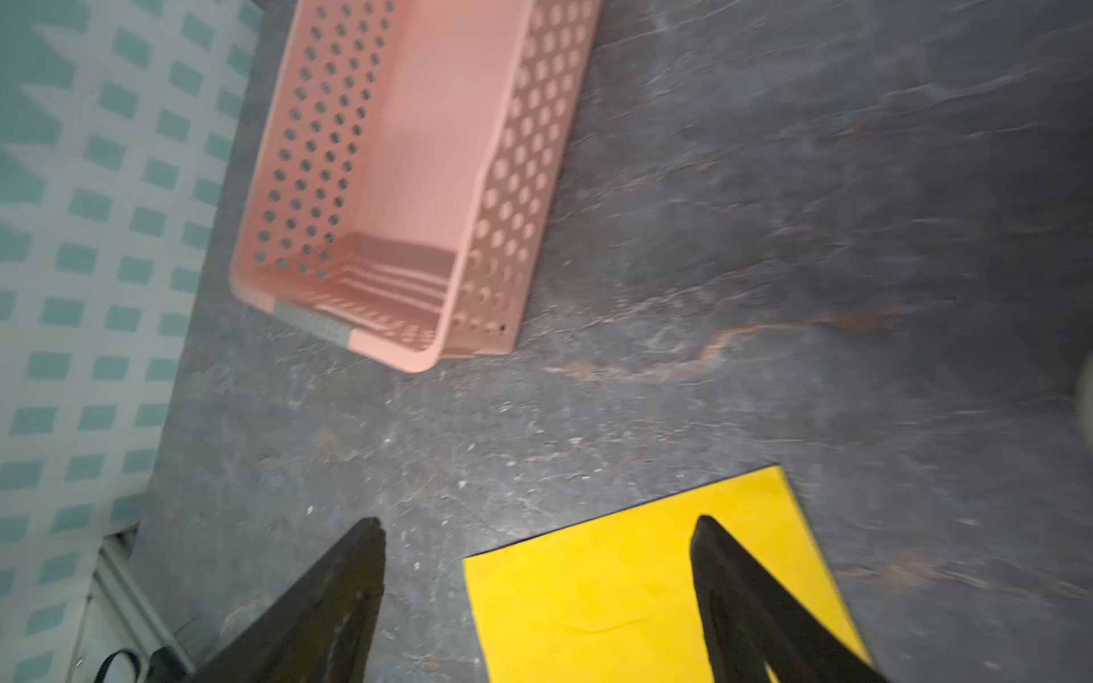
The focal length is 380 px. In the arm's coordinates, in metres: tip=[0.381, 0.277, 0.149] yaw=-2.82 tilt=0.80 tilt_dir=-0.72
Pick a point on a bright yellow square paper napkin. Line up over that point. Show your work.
Bright yellow square paper napkin: at (639, 596)
Going straight down, the gripper lands at: (644, 469)
Gap right in the picture ≈ -0.007 m
Gap up in the picture ≈ -0.061 m
Picture right, in the arm's axes = (cos(yaw), sin(yaw)) = (cos(-2.82), sin(-2.82)) = (-0.949, -0.316)
Picture up, in the arm's axes = (-sin(yaw), cos(yaw)) = (0.316, -0.949)
Move = gap right · picture right + gap up · picture up = -0.007 · (-0.949, -0.316) + (-0.061) · (0.316, -0.949) = (-0.013, 0.060) m
Target = tip + move = (0.381, 0.277) + (-0.013, 0.060) = (0.368, 0.337) m
Length of the move = √((-0.013)² + 0.060²) = 0.061 m
Lined up before the move (within 0.02 m)? 0.061 ≥ 0.02, so no
